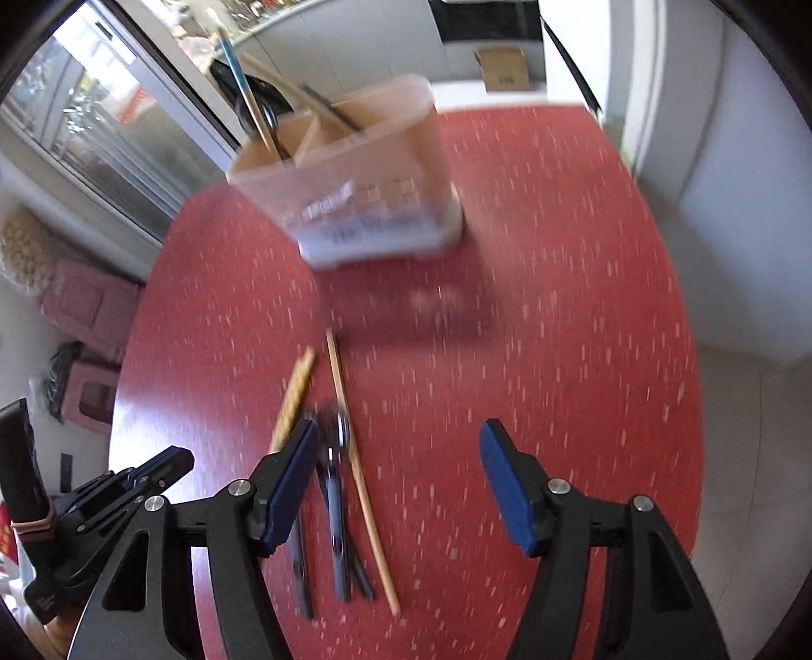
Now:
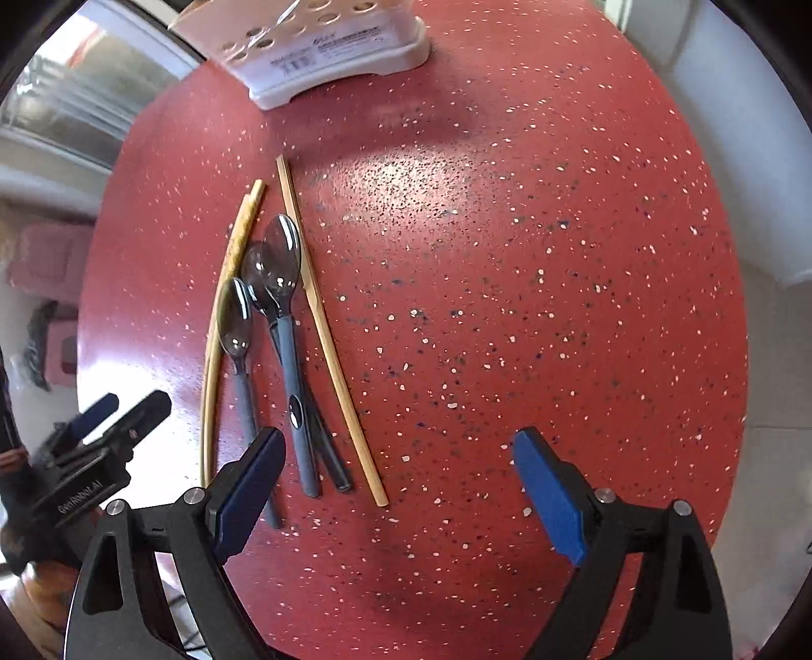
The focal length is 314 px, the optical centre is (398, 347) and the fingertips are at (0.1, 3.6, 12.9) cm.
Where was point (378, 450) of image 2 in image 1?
[397, 576]
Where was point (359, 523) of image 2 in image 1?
[376, 622]
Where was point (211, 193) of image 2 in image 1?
[263, 341]
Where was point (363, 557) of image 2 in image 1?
[376, 646]
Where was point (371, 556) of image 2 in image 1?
[383, 646]
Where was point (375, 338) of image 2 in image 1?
[402, 502]
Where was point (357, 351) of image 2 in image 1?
[387, 509]
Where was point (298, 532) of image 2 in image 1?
[326, 624]
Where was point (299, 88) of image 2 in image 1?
[346, 258]
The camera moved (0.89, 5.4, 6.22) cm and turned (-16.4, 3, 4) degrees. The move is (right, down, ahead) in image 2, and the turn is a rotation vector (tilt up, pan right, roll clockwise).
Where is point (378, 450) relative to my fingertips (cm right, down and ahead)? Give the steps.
In image 1: (397, 576)
Lens distortion: too large to triangulate
Depth by eye ~ 16.2 cm
Right of the camera ~ -1.1 cm
Down from the camera ~ 5.5 cm
Offset = (right, down, depth) - fingertips = (-1.1, 5.5, 16.2) - (0.1, 3.6, 12.9) = (-1.2, 1.9, 3.3) cm
If I closed now, would that point be between the fingertips? no
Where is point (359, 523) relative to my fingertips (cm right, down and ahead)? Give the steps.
In image 1: (376, 622)
Lens distortion: too large to triangulate
Depth by eye ~ 16.2 cm
Right of the camera ~ -2.3 cm
Down from the camera ~ 10.2 cm
Offset = (right, down, depth) - fingertips = (-2.3, 10.2, 16.2) - (0.1, 3.6, 12.9) = (-2.4, 6.6, 3.3) cm
If I closed now, would that point be between the fingertips? no
